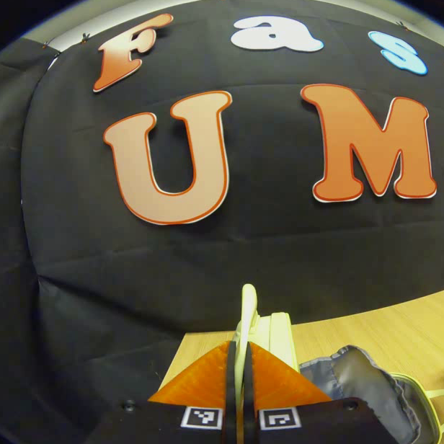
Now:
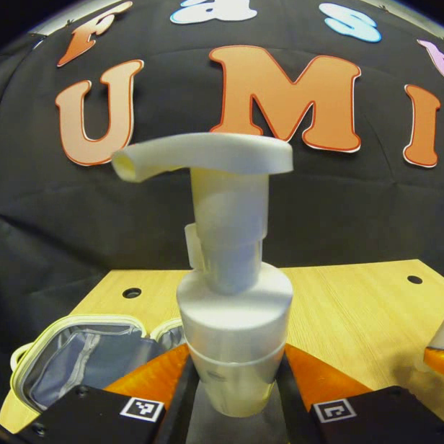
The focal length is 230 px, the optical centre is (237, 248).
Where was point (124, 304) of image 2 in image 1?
hidden
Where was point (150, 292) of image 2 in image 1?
hidden
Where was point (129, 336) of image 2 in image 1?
hidden
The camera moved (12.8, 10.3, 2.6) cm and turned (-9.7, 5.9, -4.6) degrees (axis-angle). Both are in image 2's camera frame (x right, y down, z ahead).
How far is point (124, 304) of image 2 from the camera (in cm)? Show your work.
Same point in image 1: hidden, so can't triangulate
Estimated depth ≈ 54.3 cm
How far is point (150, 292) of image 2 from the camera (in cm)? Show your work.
Same point in image 1: hidden, so can't triangulate
Estimated depth ≈ 60.2 cm
